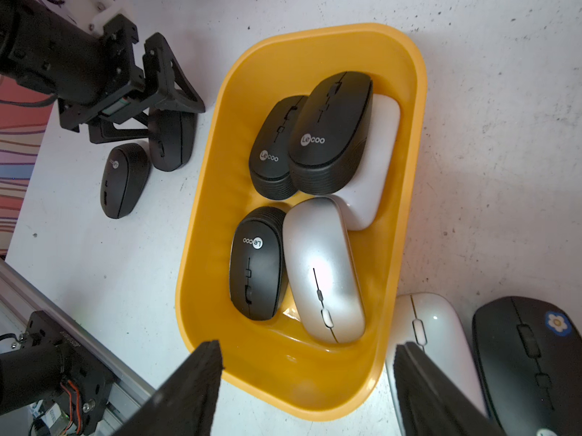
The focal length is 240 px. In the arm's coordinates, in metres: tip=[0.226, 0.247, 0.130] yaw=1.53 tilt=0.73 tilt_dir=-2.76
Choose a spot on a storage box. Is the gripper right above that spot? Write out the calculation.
Storage box: at (205, 210)
Going straight down, the gripper lands at: (359, 315)
Gap right in the picture ≈ -0.126 m
Gap up in the picture ≈ 0.076 m
Picture right, in the arm's axes = (cos(yaw), sin(yaw)) = (cos(1.53), sin(1.53)) = (0.041, 0.999)
Picture up, in the arm's axes = (-sin(yaw), cos(yaw)) = (-0.999, 0.041)
Move = gap right * picture right + gap up * picture up = -0.126 * (0.041, 0.999) + 0.076 * (-0.999, 0.041) = (-0.081, -0.123) m
New position = tip + move = (0.226, 0.247) + (-0.081, -0.123) = (0.145, 0.124) m
Distance to move = sqrt((-0.081)^2 + (-0.123)^2) = 0.147 m
Lined up (within 0.02 m)? 0.147 >= 0.02, so no
